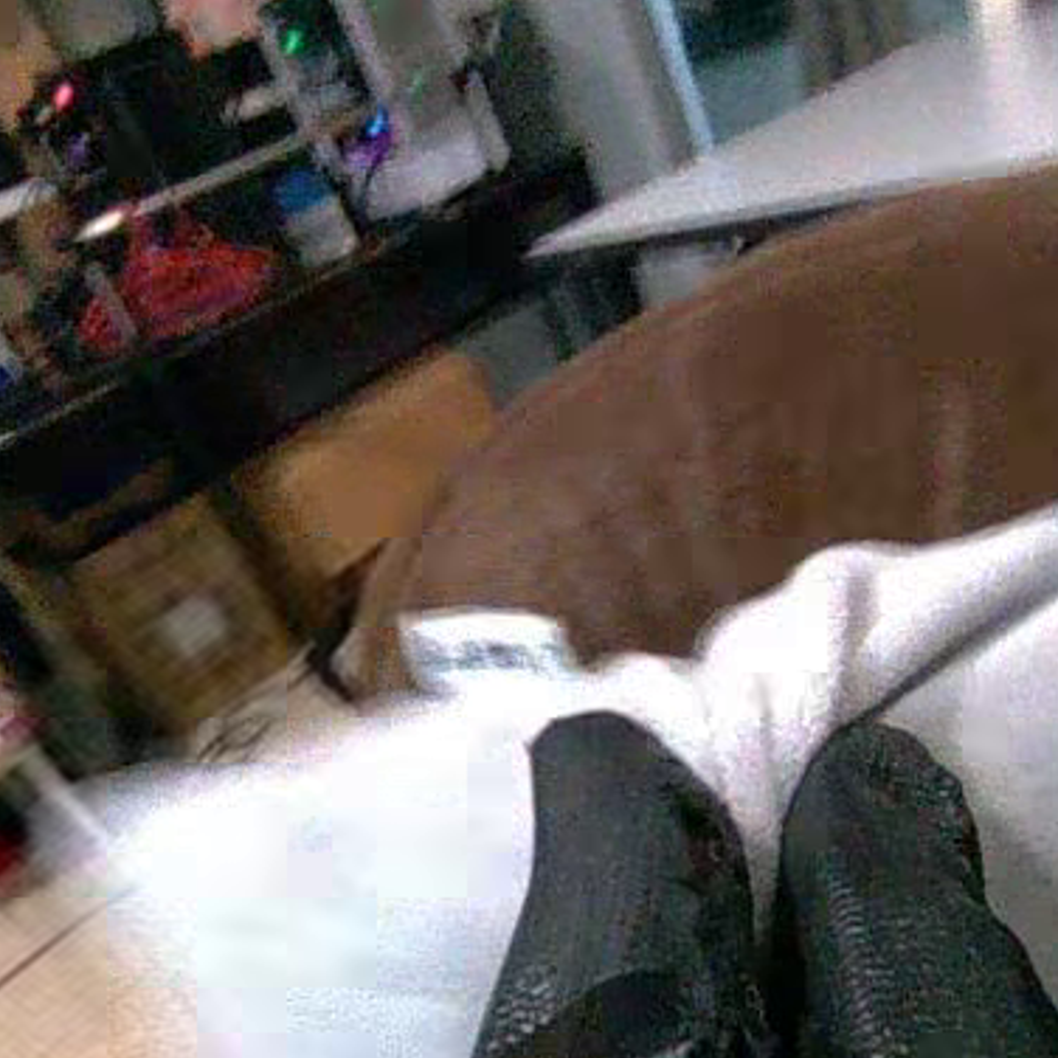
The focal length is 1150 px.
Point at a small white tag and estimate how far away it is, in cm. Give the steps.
Position in the image: (457, 651)
Edge pixels: (403, 652), (569, 652)
Size in the image = 569 - 403 = 166 px
True size: about 1.9 cm
Distance = focal length * true size / size in the image = 1150 * 1.9 / 166 = 13.2 cm
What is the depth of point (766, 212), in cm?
90.7
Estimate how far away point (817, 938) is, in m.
0.070
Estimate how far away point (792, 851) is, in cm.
8.1
